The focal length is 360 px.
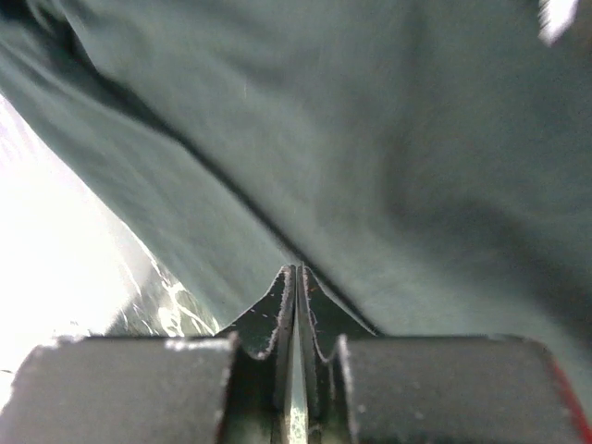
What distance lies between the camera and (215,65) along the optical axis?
165mm

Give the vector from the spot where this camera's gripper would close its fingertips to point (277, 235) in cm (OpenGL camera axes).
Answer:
(-1.0, 1.4, -4.7)

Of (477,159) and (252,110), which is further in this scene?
(252,110)

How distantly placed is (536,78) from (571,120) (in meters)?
0.018

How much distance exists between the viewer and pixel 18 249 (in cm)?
38.8

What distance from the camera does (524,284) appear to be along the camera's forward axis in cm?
14.4

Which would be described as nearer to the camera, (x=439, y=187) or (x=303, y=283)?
(x=303, y=283)

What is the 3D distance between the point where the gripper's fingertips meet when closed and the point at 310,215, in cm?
4.0

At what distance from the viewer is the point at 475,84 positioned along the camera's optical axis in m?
0.121

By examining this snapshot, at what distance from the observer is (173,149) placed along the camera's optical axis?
203 mm

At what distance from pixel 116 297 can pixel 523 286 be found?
319 mm

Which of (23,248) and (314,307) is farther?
(23,248)

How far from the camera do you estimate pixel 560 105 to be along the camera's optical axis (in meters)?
0.113

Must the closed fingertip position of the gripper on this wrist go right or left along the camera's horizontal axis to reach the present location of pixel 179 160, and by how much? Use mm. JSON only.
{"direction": "left", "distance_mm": 66}

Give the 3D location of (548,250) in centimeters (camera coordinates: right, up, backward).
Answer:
(9.3, -0.9, -13.4)

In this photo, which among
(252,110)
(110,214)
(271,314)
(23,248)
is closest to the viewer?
(271,314)

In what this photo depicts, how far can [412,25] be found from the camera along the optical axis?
0.398ft

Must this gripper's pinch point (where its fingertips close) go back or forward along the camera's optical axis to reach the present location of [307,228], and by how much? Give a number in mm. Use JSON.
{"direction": "forward", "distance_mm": 35}

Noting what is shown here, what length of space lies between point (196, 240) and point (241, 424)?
0.659 ft

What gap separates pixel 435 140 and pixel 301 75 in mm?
60

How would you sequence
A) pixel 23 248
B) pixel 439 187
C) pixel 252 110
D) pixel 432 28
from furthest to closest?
1. pixel 23 248
2. pixel 252 110
3. pixel 439 187
4. pixel 432 28

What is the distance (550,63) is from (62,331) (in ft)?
1.759

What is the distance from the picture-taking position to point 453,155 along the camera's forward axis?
0.441 feet

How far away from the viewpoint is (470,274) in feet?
0.503

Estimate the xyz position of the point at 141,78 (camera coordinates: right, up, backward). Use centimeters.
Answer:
(-8.4, 7.8, -19.0)

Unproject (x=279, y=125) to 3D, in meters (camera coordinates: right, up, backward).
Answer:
(-0.009, 0.046, -0.164)

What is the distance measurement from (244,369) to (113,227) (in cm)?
27.2
